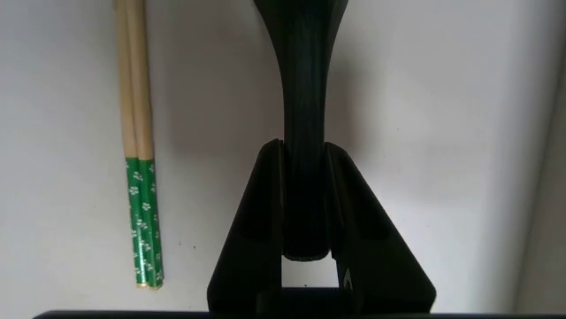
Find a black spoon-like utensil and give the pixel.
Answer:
(301, 70)

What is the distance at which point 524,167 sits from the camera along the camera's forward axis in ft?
0.544

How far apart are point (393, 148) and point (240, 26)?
106 millimetres

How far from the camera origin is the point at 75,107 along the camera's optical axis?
156mm

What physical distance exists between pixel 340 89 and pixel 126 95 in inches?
4.44

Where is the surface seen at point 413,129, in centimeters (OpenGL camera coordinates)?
(7.3, 1.7, -16.1)

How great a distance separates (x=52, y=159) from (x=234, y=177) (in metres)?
0.101

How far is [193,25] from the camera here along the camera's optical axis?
0.490ft

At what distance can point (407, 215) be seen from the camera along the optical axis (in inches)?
6.95

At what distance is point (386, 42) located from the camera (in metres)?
0.149

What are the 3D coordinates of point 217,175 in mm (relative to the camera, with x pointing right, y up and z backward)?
(-37, -9, -168)

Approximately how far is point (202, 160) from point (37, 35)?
10.4cm

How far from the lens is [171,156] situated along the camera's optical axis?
0.538 feet

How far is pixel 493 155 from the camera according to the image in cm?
16.4

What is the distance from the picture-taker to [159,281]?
169mm
